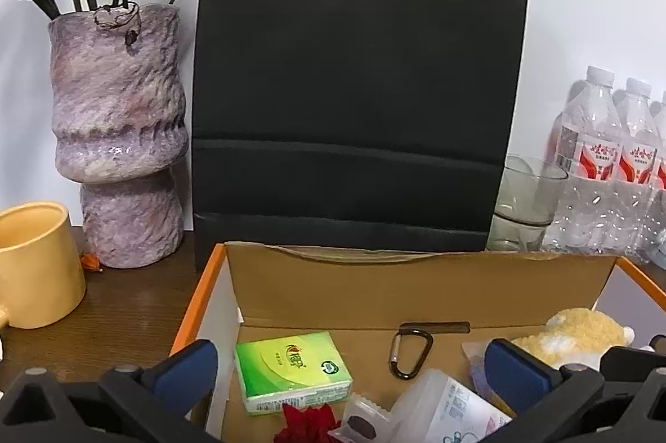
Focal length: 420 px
[request] Jaw opening for the black carabiner seen at (405, 330)?
Options: 1.1 in | 2.2 in | 0.2 in | 0.5 in
[reply] 1.1 in
[request] So how far away from us is the yellow mug seen at (27, 254) in this picture?
Options: 18.3 in | 9.9 in
[reply] 9.9 in
[request] What's the range from the camera to the black carabiner seen at (405, 330)?
Options: 12.6 in | 7.6 in | 20.9 in | 4.5 in
[reply] 12.6 in
